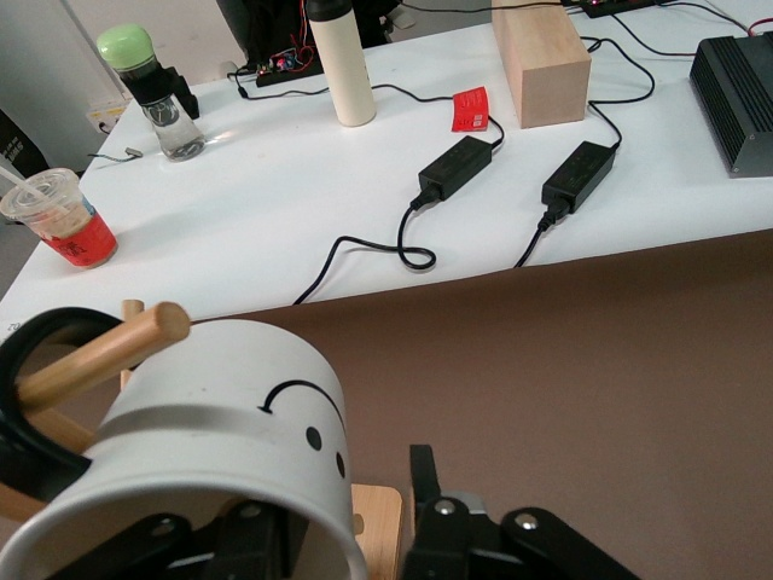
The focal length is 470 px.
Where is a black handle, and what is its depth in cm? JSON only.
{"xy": [39, 468], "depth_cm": 11.0}
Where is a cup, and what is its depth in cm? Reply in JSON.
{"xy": [57, 214], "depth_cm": 61.7}
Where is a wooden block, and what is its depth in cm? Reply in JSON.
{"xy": [546, 59], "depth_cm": 65.3}
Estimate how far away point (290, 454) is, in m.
0.132
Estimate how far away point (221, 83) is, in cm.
101.0
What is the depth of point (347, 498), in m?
0.140
